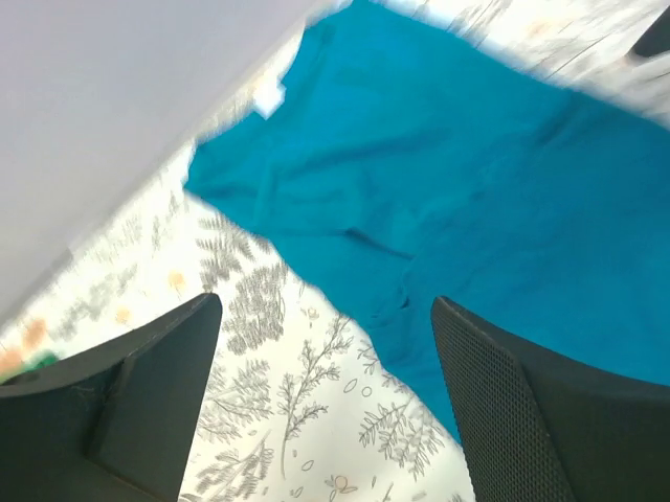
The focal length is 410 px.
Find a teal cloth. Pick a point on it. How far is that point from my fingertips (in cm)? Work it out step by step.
Where the fingertips would meet: pixel (322, 304), depth ≈ 14.9 cm
Teal cloth: pixel (417, 172), depth ≈ 28.9 cm
Ahead = object depth − fingertip depth = 28.9 − 14.9 = 14.0 cm
Right of the fingertips ≈ 6.5 cm
Down from the fingertips ≈ -7.6 cm
Straight-line distance = √(ahead² + right² + down²) = √(14.0² + 6.5² + (-7.6)²) = 17.2 cm
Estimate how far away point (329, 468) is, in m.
0.251
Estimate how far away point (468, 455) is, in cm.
10.9
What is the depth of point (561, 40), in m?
0.296
